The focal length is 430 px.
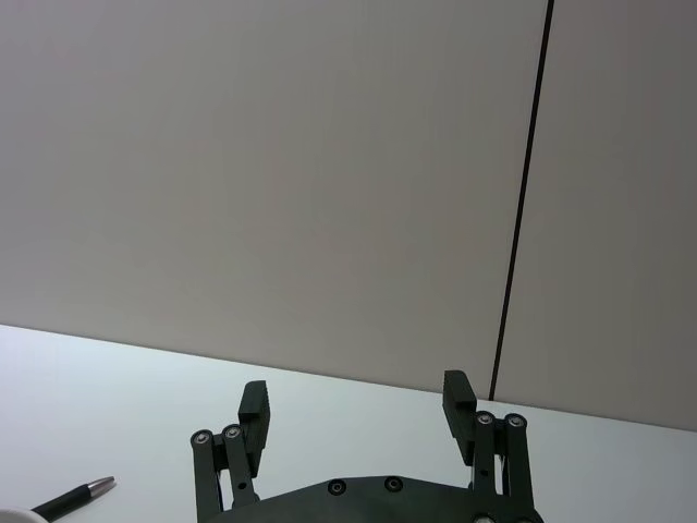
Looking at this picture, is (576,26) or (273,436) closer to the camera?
(576,26)

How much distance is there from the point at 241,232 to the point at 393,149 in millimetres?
168

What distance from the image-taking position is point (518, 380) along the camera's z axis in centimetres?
39.3

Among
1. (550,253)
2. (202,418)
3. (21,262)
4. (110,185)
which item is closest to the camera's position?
(550,253)

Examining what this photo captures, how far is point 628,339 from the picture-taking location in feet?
1.16

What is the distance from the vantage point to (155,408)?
399 millimetres

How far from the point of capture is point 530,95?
0.31m

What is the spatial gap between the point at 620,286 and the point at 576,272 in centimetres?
3.4

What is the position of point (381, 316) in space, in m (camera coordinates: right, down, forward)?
(0.033, 0.052, 0.409)

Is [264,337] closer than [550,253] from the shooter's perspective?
No

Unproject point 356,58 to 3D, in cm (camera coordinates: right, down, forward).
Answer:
(0.8, -16.0, 33.7)

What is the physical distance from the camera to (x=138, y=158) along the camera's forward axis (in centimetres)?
41.8

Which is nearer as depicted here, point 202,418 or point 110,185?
point 202,418

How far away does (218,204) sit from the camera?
1.356 ft

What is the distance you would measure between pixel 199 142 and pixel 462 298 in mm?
279

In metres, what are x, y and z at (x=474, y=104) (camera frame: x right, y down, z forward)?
(0.097, -0.120, 0.326)

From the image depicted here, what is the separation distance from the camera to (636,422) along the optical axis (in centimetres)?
37.7

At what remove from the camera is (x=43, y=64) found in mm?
408

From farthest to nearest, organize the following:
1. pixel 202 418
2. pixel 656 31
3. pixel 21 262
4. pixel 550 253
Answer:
pixel 21 262 > pixel 202 418 > pixel 550 253 > pixel 656 31

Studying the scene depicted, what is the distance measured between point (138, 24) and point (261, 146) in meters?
0.15

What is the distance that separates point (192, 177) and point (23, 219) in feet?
0.76

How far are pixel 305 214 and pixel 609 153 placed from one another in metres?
0.25

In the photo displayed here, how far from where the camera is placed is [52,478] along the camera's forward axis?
1.083ft
